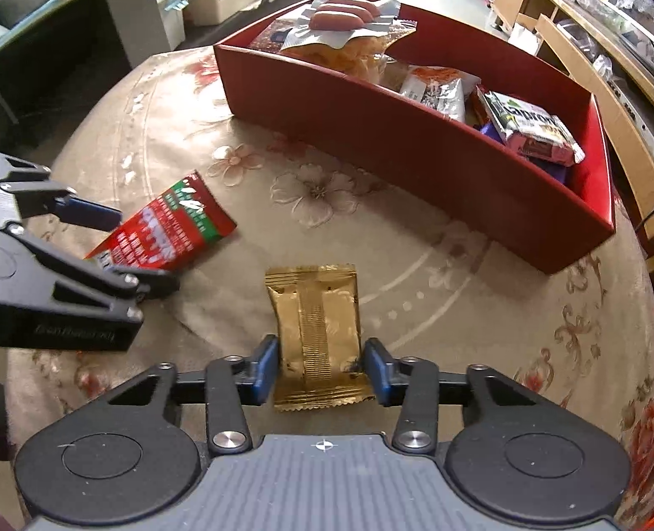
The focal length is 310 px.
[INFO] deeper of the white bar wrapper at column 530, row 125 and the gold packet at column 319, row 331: the white bar wrapper
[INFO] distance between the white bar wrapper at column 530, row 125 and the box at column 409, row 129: 0.098 m
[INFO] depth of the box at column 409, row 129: 0.152 m
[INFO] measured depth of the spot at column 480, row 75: 0.236 m
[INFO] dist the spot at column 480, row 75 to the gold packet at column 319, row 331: 0.279 m
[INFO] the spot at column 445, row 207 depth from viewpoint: 0.186 m
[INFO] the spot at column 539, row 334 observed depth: 0.163 m
